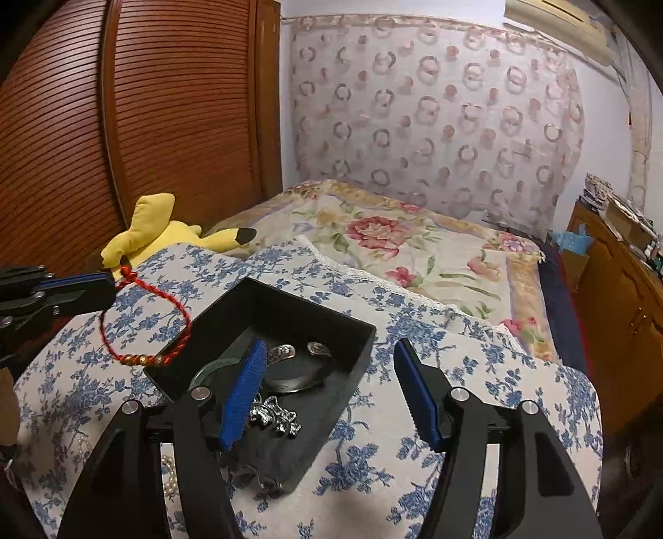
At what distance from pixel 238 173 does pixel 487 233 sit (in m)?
1.220

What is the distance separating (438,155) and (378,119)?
20.28 inches

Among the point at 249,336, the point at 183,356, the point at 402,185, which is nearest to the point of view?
the point at 183,356

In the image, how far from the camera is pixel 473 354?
22.3 centimetres

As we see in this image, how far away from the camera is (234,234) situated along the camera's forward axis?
2.158ft

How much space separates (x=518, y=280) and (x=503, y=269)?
7.8cm

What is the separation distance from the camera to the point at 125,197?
608 millimetres

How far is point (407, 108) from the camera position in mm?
1470

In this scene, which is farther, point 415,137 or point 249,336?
point 415,137

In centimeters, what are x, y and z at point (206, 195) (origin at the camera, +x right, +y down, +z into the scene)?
(-52.8, -35.9, 95.7)

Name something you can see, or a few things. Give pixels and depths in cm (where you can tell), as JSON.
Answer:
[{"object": "silver hair comb", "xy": [275, 416], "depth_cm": 16.9}, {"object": "red cord bracelet", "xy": [144, 327]}]

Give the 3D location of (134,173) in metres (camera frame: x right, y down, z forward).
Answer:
(-0.651, -0.352, 0.608)

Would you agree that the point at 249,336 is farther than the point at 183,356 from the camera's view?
Yes

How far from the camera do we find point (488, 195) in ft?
5.107

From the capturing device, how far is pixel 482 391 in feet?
0.622

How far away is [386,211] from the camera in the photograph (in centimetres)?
117.4

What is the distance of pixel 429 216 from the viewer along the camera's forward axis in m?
1.146

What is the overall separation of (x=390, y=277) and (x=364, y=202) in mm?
590
